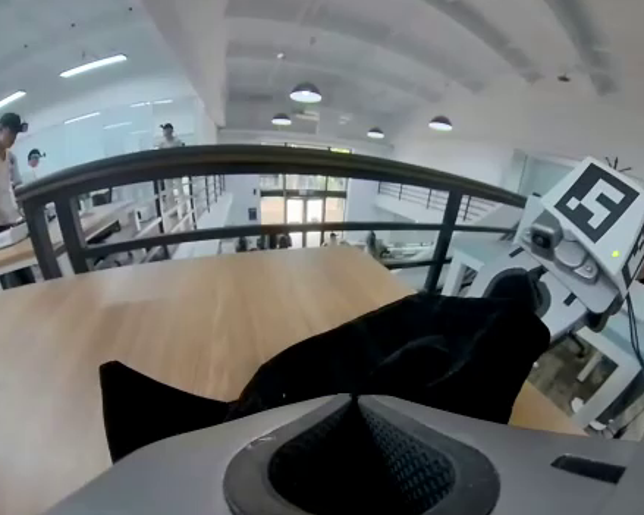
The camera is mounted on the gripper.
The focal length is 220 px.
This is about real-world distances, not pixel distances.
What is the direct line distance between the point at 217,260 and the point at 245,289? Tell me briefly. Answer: ~170 millimetres
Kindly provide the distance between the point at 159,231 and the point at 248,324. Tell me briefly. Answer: Straight line: 1855 millimetres.
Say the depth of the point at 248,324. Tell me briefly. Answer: Approximately 308 millimetres.
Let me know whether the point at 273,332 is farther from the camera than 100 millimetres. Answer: yes
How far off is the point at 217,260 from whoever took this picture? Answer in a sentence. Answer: It's about 517 millimetres away.
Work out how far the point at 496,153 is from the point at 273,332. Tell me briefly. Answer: Close to 6596 millimetres.
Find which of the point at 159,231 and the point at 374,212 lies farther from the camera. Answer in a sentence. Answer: My answer is the point at 374,212.
